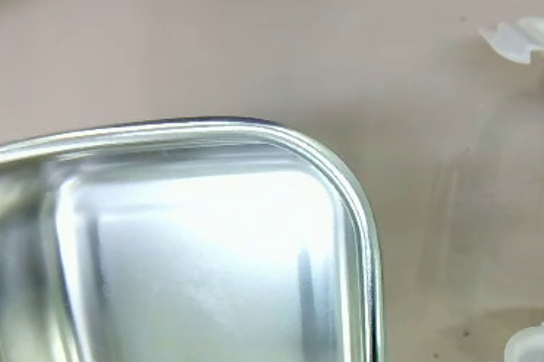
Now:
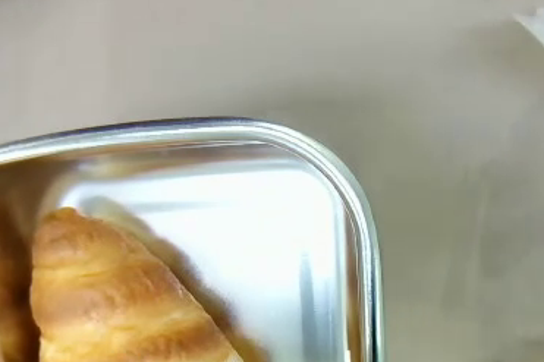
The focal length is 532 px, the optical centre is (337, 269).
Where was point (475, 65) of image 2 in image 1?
[448, 73]
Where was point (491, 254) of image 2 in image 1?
[461, 234]
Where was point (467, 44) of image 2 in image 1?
[441, 56]
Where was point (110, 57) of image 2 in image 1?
[136, 59]
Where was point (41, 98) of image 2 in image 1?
[72, 92]
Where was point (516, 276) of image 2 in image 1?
[482, 254]
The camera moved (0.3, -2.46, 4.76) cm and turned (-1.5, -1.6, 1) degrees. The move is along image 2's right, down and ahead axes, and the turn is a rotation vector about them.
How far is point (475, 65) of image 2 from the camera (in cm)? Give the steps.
Match in image 1: (448, 73)
Lens distortion: too large to triangulate
Estimated depth ≈ 26.4 cm
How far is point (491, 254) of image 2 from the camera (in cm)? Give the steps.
Match in image 1: (461, 234)
Lens distortion: small
With the camera's turn undone = (461, 234) rotated by (1.5, 1.6, -1) degrees = (476, 217)
Disparity in y = 217 − 254 = -37 px
Pixels from centre = 217 − 269 = -52 px
Depth = (focal length × move down − pixels from centre × move ahead) ÷ disparity = (532 × (-2.46) − (-52) × 4.76) ÷ (-37) = (-1308.72 − (-247.52)) ÷ (-37) = -1061.2 ÷ (-37) = 28.7 cm
